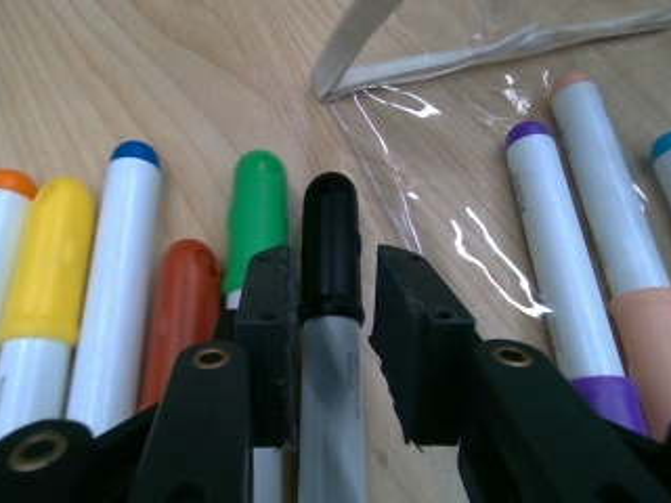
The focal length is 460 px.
Which is at less depth: the green marker at (256,214) or the spot at (256,122)? Return JSON.

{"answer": "green marker at (256,214)"}

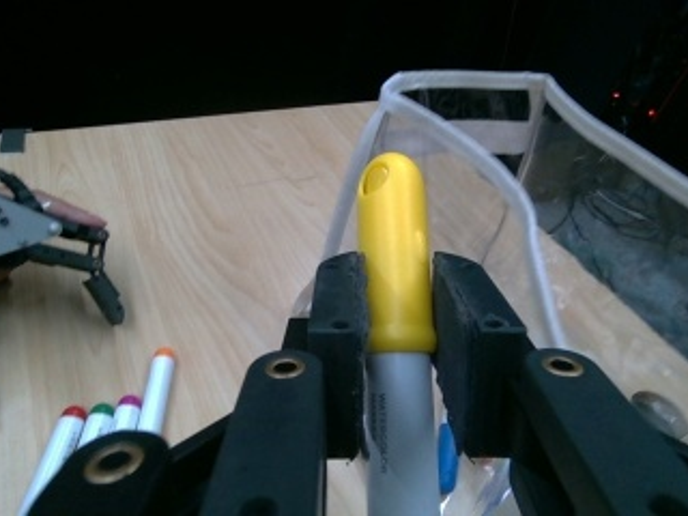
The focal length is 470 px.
Which is at less depth: the spot at (620,259) or the yellow-capped marker at (396,248)? Return JSON.

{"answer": "yellow-capped marker at (396,248)"}

